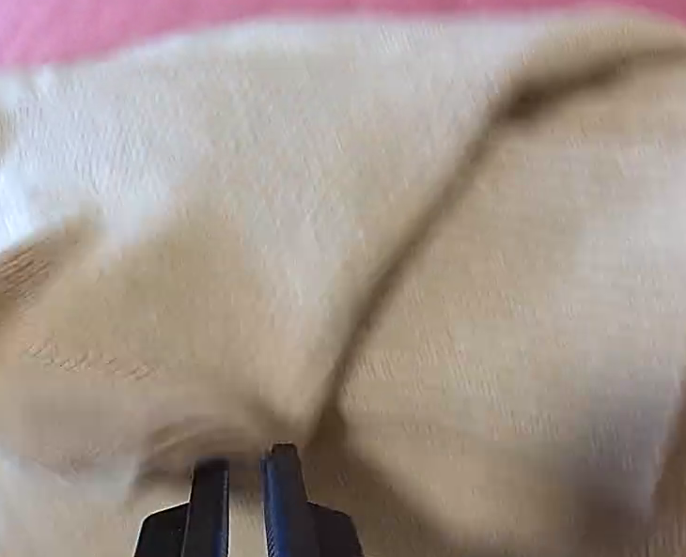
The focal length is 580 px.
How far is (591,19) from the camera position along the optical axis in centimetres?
15.6

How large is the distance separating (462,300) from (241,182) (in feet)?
0.24

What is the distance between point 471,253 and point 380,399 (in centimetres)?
4.2

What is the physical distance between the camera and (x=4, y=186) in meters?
0.24

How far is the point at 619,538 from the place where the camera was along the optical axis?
108 millimetres

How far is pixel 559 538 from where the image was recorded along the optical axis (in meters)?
0.11

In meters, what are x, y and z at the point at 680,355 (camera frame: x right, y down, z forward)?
(0.077, 0.015, 0.113)

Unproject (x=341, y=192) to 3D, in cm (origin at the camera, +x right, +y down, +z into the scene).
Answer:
(0.0, -2.3, 15.4)

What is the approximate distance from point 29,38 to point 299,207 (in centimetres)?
33.1

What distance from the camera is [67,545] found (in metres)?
0.17

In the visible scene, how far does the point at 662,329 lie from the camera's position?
11.6 cm

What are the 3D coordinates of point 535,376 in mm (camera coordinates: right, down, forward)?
(43, 21, 122)

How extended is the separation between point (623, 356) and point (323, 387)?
72 mm

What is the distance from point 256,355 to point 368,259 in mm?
37

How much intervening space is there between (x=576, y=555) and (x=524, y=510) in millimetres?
16

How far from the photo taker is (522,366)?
12.4cm

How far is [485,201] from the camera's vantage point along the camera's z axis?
14.6 centimetres

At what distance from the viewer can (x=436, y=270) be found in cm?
14.3
